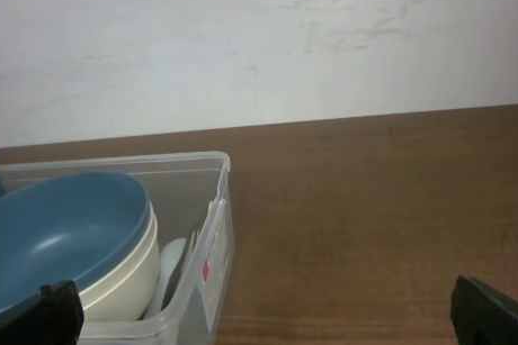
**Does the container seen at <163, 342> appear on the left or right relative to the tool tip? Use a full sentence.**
Aligning the TCP with the container seen at <163, 342> requires a shift to the left.

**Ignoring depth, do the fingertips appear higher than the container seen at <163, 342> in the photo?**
Yes.

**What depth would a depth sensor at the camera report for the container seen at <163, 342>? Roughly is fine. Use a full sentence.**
The container seen at <163, 342> appears at a camera distance of 7 in.

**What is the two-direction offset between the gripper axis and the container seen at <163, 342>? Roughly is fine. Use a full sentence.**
In the tool frame, pointing the fingers straight at the container seen at <163, 342> calls for a shift of 2 in to the left and 3 in down.

